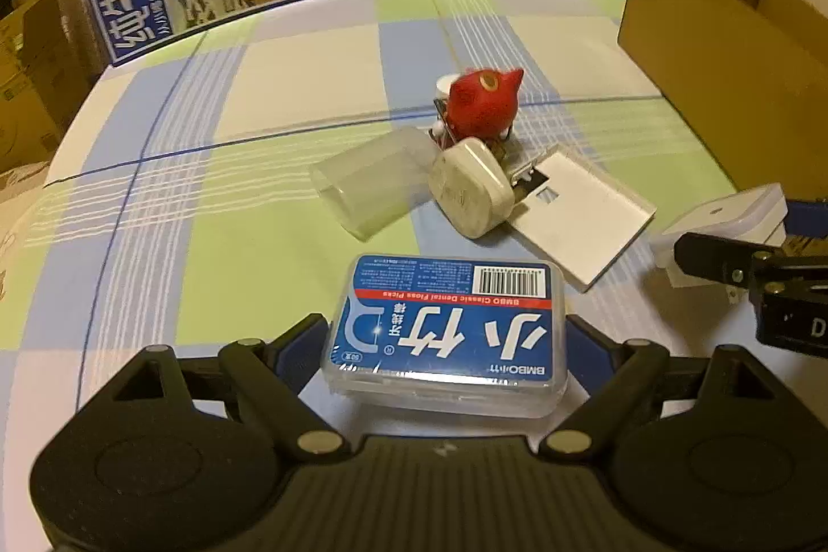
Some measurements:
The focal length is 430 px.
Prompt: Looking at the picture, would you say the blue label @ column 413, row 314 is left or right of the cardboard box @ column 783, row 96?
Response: Left.

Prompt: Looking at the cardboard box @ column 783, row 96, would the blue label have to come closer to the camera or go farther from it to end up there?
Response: Farther.

